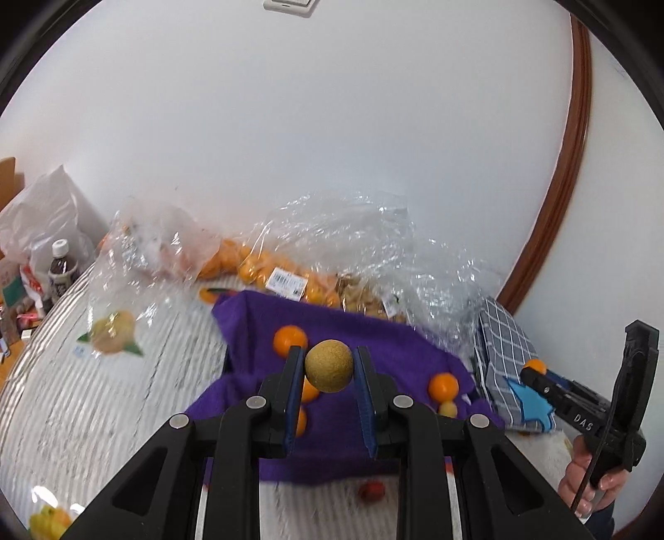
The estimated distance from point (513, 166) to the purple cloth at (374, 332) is 0.55 m.
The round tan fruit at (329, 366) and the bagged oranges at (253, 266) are 0.31 m apart.
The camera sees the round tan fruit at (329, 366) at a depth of 0.11 m.
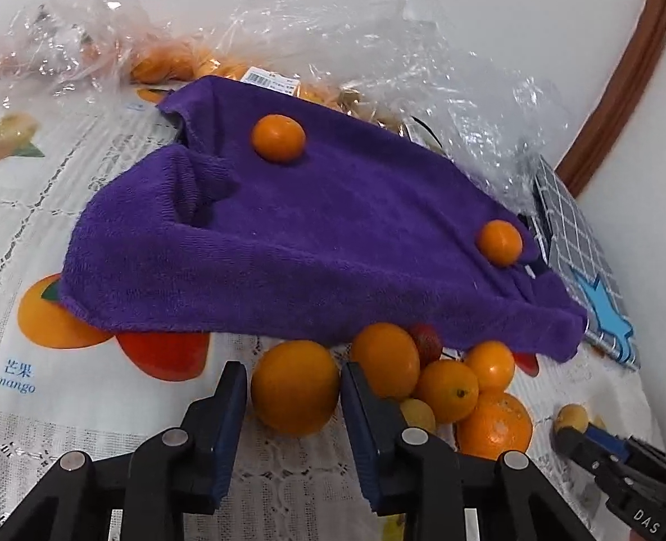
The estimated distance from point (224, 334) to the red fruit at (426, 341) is 0.10 m.
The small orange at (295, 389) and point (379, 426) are 0.03 m apart.
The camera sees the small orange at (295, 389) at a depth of 0.11 m.
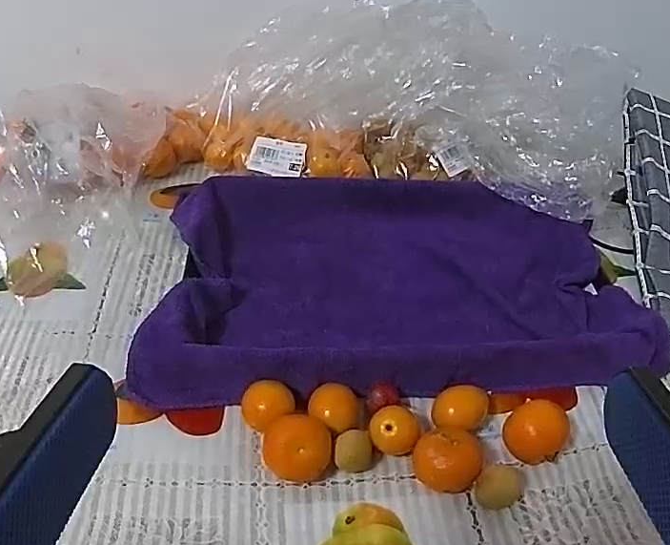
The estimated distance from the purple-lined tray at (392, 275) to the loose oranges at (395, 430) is 0.17 m.
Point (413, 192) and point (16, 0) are 0.50 m apart.
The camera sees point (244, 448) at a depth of 0.35 m.
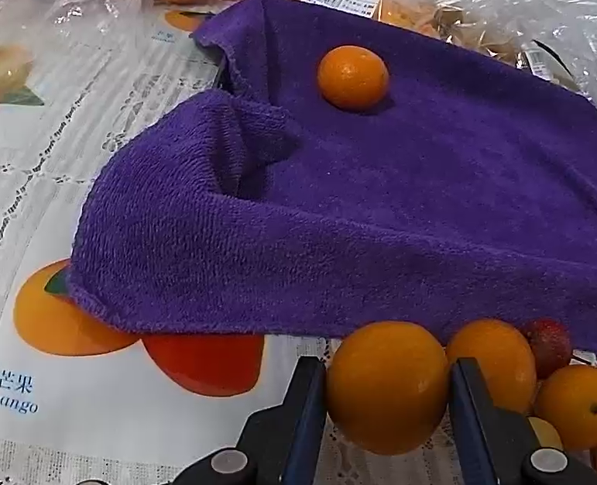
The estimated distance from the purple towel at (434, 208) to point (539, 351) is 0.09 m.
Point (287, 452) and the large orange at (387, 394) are 0.03 m apart.
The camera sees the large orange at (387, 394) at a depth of 0.11 m.
